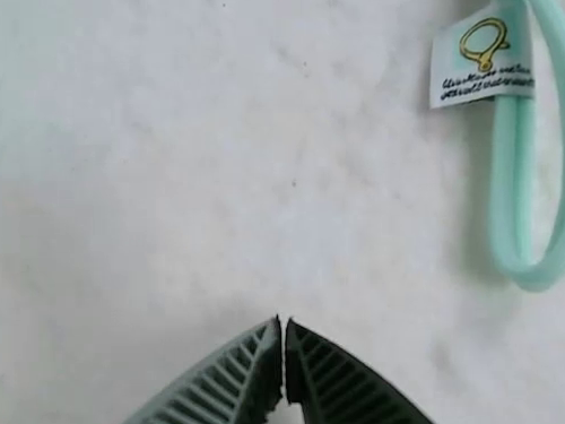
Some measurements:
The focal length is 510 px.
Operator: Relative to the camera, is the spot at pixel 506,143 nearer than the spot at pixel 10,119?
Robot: Yes
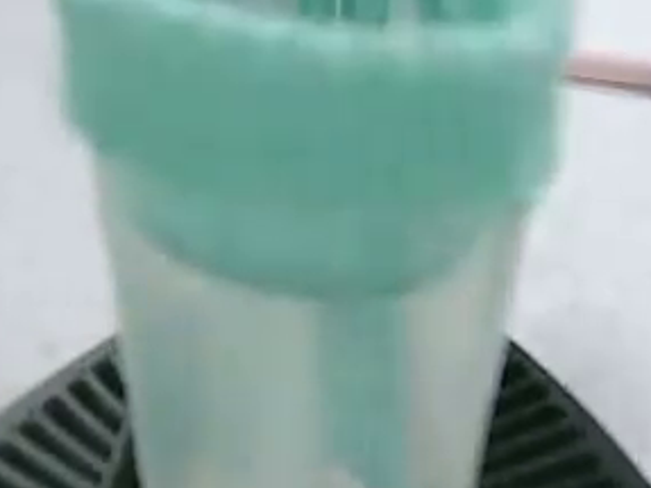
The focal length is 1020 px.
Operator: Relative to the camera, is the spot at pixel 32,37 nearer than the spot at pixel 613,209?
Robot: No
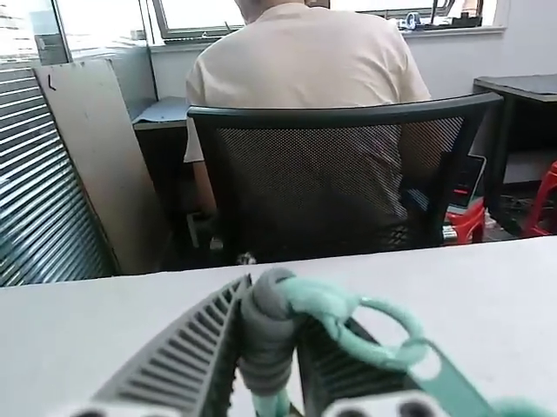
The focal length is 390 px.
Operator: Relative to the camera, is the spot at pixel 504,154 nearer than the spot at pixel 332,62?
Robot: No
